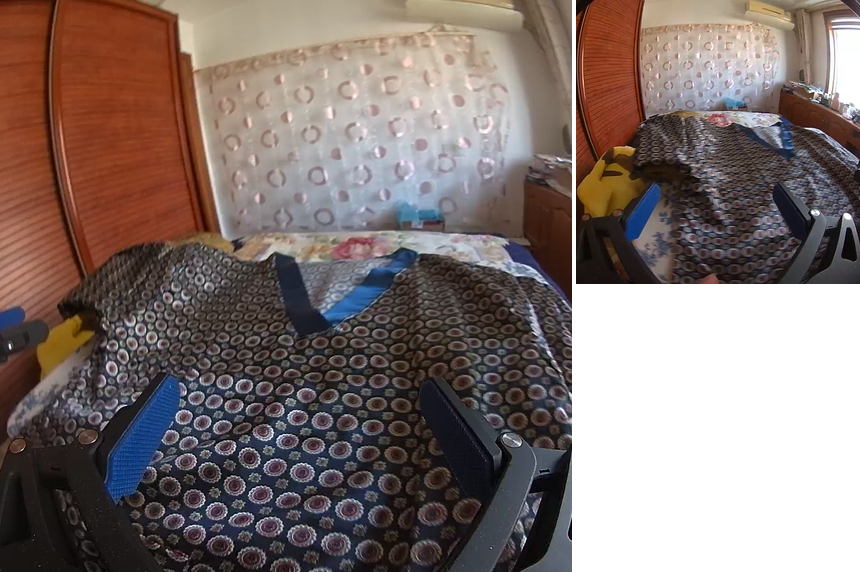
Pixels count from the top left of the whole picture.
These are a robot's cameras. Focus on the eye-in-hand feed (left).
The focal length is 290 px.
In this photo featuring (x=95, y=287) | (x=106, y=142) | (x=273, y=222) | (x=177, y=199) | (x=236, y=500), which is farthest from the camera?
(x=273, y=222)

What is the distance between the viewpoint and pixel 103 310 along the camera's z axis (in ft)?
1.003

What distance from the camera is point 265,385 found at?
0.771 ft

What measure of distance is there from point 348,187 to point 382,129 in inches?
19.28

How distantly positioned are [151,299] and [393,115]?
192.9cm

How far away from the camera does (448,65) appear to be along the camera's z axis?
50.91 inches

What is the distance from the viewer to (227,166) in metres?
2.136

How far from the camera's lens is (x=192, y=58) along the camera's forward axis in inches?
70.36

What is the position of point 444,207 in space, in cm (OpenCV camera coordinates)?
(109.3, -55.4, 175.4)

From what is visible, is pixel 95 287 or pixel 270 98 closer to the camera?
pixel 95 287

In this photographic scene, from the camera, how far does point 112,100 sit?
2.509 feet

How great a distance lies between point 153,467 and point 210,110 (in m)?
2.403

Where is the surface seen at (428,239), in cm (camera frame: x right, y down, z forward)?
(65.3, -21.6, 122.1)

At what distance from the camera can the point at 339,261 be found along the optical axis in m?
0.448

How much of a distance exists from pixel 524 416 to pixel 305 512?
0.162 metres

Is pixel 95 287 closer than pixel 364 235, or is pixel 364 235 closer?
pixel 95 287

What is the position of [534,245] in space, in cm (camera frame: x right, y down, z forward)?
(166.7, -28.3, 142.3)

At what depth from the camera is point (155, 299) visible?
13.83 inches

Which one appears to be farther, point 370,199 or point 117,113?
point 370,199

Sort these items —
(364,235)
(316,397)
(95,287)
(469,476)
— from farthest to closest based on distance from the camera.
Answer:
1. (364,235)
2. (95,287)
3. (316,397)
4. (469,476)

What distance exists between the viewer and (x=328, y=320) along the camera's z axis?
300 millimetres

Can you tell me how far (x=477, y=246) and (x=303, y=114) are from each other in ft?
4.731

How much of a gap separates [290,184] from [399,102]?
998 millimetres
